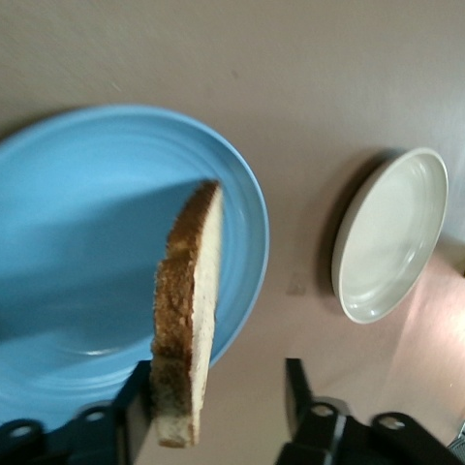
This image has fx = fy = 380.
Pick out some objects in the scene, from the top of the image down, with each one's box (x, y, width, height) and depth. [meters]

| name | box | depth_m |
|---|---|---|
| white oval dish | [332, 148, 116, 176] | 0.428 |
| bread slice | [150, 181, 73, 267] | 0.140 |

